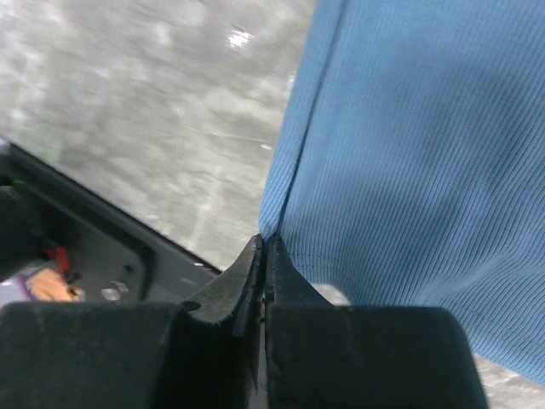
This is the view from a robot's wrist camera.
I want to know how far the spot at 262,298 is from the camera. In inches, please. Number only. 3.4
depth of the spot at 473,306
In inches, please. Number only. 5.5
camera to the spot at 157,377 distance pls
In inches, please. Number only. 1.2
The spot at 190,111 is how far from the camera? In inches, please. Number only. 5.8
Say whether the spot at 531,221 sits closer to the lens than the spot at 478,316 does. yes
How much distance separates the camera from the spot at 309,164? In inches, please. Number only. 5.5
